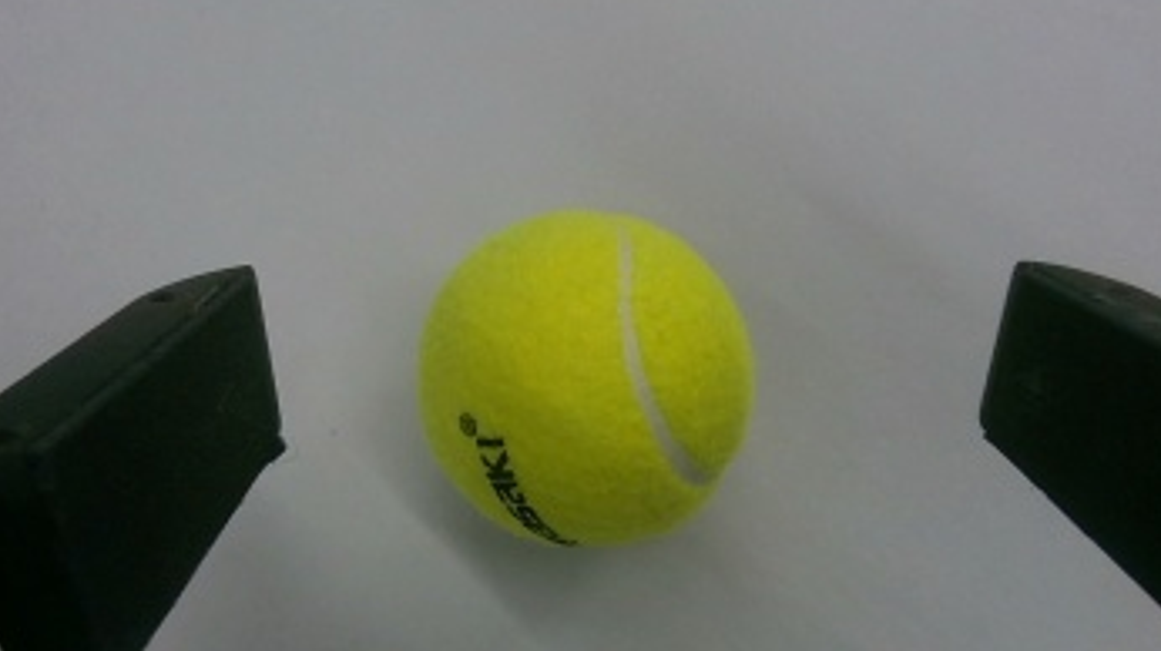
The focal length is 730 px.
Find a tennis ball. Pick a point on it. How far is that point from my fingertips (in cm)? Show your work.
Where the fingertips would meet: pixel (633, 347), depth ≈ 11.2 cm
Tennis ball: pixel (588, 374), depth ≈ 11.9 cm
Forward = object depth − fingertip depth = 11.9 − 11.2 = 0.7 cm
Right of the fingertips ≈ -0.7 cm
Down from the fingertips ≈ 0.5 cm
Straight-line distance = √(forward² + right² + down²) = √(0.7² + (-0.7)² + 0.5²) = 1.1 cm
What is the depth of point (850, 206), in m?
0.210
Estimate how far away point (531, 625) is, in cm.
16.1
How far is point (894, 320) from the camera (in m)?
0.196
